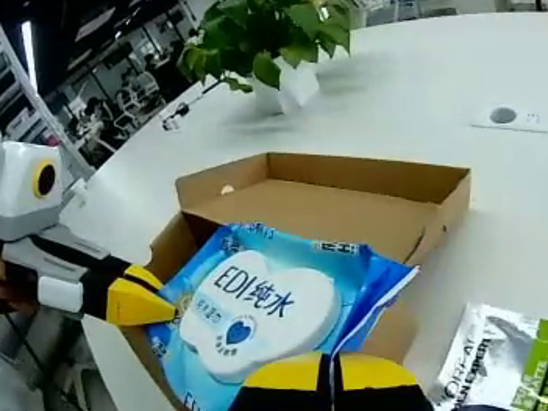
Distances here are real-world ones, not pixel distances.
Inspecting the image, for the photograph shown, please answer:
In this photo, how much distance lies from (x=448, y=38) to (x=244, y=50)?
0.48 metres

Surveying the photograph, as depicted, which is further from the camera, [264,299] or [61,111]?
[61,111]

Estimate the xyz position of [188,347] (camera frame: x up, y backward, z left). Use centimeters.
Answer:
(-8.1, -17.3, 5.2)

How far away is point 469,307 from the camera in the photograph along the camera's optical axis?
22.5 cm

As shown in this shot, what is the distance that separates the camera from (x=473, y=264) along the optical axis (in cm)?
25.0

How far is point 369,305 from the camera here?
0.406 feet

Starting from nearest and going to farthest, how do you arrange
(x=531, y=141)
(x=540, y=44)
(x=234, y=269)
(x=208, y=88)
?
(x=234, y=269) → (x=531, y=141) → (x=540, y=44) → (x=208, y=88)

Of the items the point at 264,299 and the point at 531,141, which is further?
the point at 531,141

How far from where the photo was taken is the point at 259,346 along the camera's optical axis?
0.453 ft

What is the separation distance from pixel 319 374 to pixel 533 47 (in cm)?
70.3

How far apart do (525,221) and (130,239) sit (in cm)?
69.7

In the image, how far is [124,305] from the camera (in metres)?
0.19

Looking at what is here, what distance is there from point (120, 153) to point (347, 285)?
156.6 cm

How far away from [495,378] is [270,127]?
0.62 m

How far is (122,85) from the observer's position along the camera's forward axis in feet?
18.23

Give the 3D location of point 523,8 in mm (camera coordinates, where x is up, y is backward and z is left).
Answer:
(1722, -1807, -2020)

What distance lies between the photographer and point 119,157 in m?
1.43

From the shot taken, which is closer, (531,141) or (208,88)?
(531,141)

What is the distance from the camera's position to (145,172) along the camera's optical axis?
0.97 metres

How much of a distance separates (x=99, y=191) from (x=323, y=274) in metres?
1.26

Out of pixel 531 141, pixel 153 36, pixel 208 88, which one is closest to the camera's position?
pixel 531 141

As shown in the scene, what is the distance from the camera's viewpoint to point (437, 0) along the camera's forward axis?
11.022 ft

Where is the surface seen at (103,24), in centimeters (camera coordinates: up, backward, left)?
(340.2, -502.6, 342.5)
